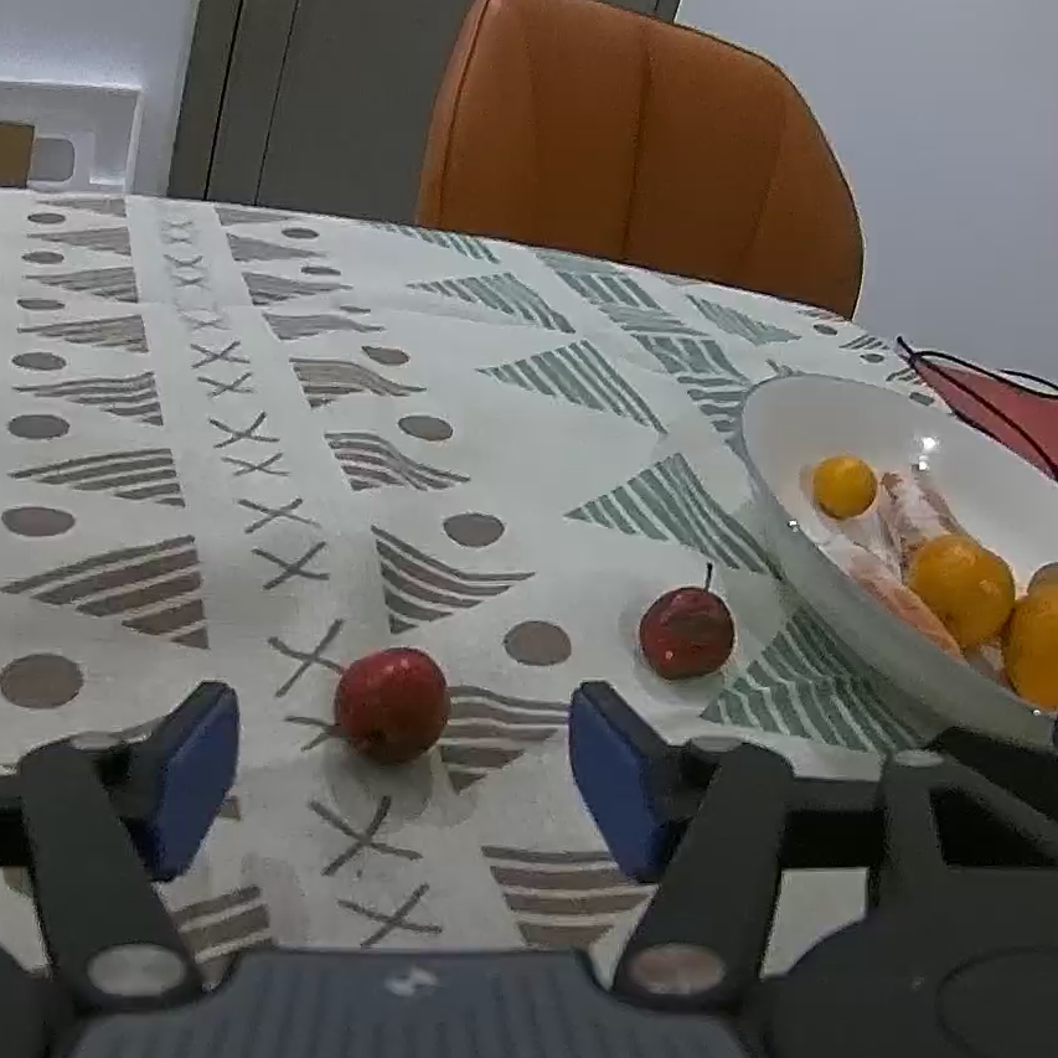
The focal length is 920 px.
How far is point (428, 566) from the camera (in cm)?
24.7
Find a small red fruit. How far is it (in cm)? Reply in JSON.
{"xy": [388, 692], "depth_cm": 18.5}
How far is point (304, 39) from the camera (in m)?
1.492
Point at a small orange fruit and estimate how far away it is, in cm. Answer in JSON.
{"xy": [953, 574], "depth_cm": 25.9}
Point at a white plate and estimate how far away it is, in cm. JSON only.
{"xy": [1009, 501], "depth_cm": 34.0}
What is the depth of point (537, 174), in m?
0.704
